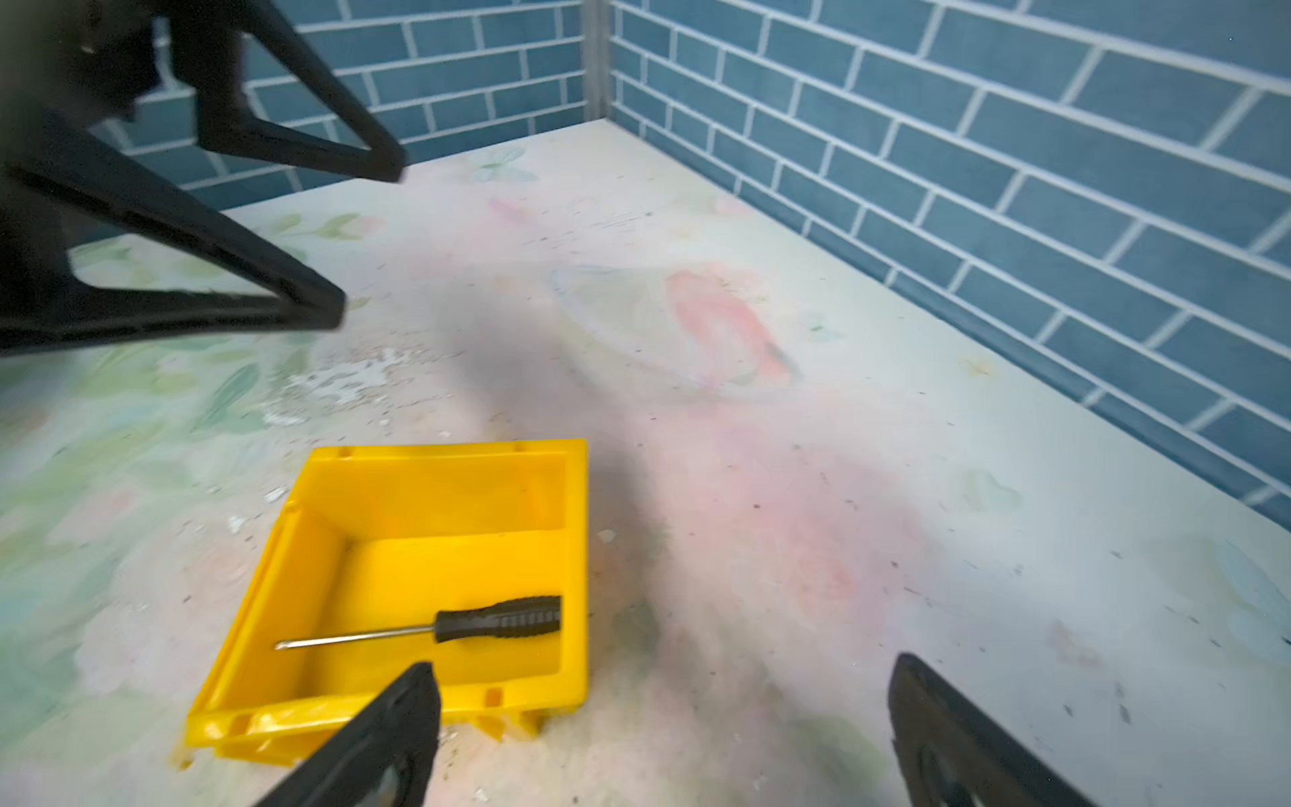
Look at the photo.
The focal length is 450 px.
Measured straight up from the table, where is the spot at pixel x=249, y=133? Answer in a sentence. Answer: The spot at pixel x=249, y=133 is 20.5 cm above the table.
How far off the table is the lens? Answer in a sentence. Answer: The camera is 28.0 cm above the table.
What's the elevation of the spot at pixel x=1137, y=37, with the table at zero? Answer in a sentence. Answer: Measured up from the table, the spot at pixel x=1137, y=37 is at 21.8 cm.
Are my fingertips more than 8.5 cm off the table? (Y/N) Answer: Y
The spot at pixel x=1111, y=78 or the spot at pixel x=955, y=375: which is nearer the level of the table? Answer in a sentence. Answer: Of the spot at pixel x=1111, y=78 and the spot at pixel x=955, y=375, the spot at pixel x=955, y=375 is lower.
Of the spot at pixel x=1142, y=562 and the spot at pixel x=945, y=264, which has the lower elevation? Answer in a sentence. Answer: Of the spot at pixel x=1142, y=562 and the spot at pixel x=945, y=264, the spot at pixel x=1142, y=562 is lower.
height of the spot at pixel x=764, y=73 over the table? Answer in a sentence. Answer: The spot at pixel x=764, y=73 is 12.4 cm above the table.
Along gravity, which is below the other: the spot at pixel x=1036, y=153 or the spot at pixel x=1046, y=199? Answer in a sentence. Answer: Of the spot at pixel x=1036, y=153 and the spot at pixel x=1046, y=199, the spot at pixel x=1046, y=199 is lower.
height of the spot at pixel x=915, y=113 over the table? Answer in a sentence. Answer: Measured up from the table, the spot at pixel x=915, y=113 is at 13.7 cm.
